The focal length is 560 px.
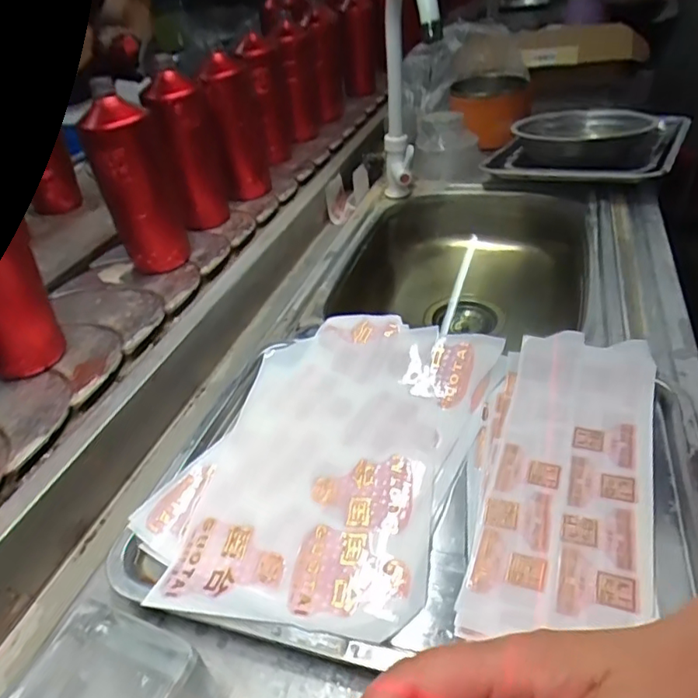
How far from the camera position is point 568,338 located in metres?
0.494

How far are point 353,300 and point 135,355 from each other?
0.502 m

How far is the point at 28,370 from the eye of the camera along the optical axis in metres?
0.555

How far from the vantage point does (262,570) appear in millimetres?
375

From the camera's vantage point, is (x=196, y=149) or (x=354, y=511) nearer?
(x=354, y=511)

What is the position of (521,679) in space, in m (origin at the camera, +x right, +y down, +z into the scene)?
(0.060, 0.115, 0.195)

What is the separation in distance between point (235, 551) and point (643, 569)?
10.41 inches

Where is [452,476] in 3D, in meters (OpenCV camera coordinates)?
(0.078, 0.097, 0.421)

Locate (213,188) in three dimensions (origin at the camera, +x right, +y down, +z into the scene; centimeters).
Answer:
(-19.6, -23.3, 80.8)

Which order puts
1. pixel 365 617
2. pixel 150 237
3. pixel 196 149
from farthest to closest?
pixel 196 149, pixel 150 237, pixel 365 617

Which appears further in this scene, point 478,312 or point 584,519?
point 478,312

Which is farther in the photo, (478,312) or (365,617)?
(478,312)

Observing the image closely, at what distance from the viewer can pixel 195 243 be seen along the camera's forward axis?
29.83 inches

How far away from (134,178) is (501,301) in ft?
1.609

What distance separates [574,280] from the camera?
2.461 ft

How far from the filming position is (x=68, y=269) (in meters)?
0.737

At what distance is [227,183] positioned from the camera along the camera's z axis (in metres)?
0.840

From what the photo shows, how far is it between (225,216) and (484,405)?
51.4cm

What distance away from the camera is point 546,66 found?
4.363 feet

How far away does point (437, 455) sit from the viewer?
439 mm

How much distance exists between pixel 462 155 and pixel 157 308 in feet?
1.889

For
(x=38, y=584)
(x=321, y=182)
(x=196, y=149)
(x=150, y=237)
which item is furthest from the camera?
(x=321, y=182)

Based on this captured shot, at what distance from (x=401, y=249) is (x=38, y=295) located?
0.572 metres
